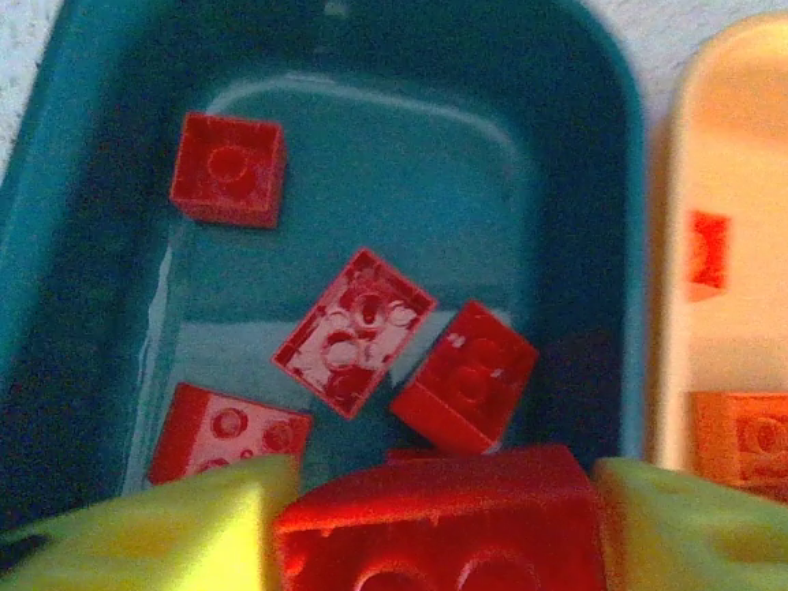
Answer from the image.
<question>Estimate the left/right move needed to align the gripper with the red lego.</question>
<answer>left by 0.1 cm</answer>
